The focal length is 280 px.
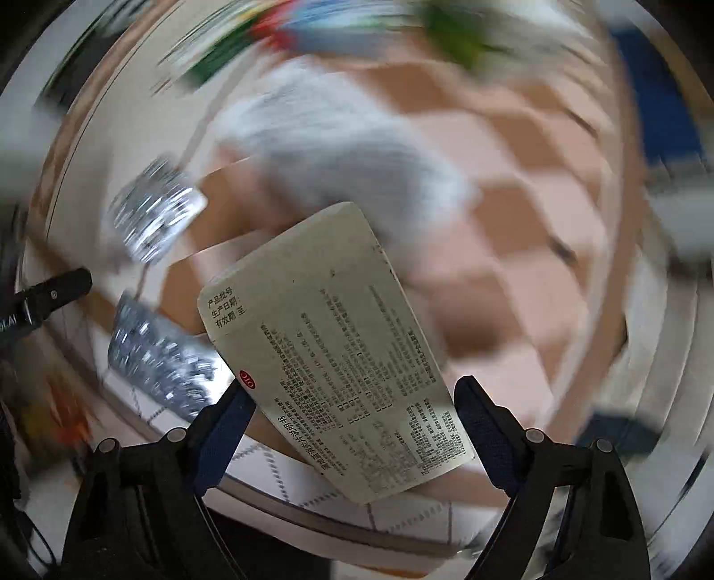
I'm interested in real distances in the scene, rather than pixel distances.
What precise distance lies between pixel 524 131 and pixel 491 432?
0.594 ft

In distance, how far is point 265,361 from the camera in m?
0.09

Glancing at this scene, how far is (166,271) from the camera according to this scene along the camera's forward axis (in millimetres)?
156

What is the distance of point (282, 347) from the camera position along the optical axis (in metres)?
0.09

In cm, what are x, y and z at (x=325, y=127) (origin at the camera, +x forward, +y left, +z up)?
(13.7, 1.7, 10.1)

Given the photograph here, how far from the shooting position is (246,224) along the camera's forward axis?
150mm

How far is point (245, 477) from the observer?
17.0cm

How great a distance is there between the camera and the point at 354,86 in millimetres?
136

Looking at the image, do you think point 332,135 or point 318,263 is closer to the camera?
point 318,263

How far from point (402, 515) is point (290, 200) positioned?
236 millimetres

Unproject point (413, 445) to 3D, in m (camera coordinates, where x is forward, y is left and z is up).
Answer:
(0.107, -0.026, -0.062)

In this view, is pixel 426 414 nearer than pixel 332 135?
Yes

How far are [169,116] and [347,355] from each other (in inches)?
8.96

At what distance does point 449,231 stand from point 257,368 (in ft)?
0.39

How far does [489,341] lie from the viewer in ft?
0.49

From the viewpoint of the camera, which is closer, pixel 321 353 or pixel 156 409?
pixel 321 353

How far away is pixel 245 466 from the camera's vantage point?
0.554ft

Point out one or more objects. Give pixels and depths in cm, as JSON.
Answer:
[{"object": "flat white medicine box", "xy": [340, 357], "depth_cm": 9.2}]
